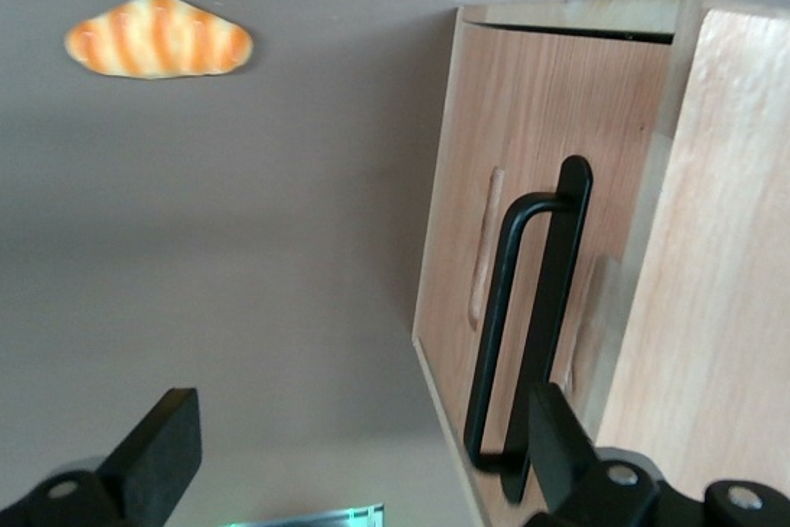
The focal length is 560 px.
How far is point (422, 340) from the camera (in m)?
0.556
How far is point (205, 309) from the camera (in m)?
0.538
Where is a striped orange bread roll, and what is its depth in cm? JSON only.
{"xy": [158, 38], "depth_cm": 42.9}
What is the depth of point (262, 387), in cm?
57.5
